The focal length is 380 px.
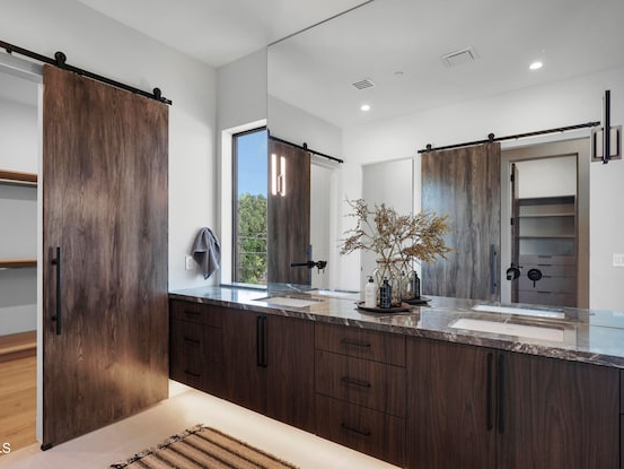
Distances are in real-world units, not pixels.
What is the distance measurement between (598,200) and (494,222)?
1.47ft

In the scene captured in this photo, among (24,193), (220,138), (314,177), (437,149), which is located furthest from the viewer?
(24,193)

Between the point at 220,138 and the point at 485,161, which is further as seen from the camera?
the point at 220,138

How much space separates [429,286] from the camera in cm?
235

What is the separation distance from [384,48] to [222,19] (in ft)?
3.84

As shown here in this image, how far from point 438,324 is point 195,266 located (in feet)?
7.05

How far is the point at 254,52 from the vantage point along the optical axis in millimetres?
3192

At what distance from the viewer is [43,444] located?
2.17m

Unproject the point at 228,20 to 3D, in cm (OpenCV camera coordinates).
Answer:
(-60, -153, 271)

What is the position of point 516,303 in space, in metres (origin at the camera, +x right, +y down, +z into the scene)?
(1.07, 0.36, 2.07)

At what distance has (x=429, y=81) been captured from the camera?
7.49 ft

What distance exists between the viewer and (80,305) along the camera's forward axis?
2.37 m

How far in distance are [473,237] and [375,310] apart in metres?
0.68

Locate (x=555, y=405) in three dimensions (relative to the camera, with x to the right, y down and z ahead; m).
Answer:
(0.91, 0.64, 1.48)

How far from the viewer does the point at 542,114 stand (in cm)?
198

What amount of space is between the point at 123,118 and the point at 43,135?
0.56m

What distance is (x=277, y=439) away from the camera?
94.6 inches

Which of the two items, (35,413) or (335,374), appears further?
(35,413)

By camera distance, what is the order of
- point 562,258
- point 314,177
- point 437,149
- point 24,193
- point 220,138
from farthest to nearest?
point 24,193 → point 220,138 → point 314,177 → point 437,149 → point 562,258

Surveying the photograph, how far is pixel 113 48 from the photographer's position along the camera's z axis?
2.62m

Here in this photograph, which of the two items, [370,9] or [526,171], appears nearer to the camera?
[526,171]

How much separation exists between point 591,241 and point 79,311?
2.87 m

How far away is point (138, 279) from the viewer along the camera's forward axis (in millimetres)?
2709
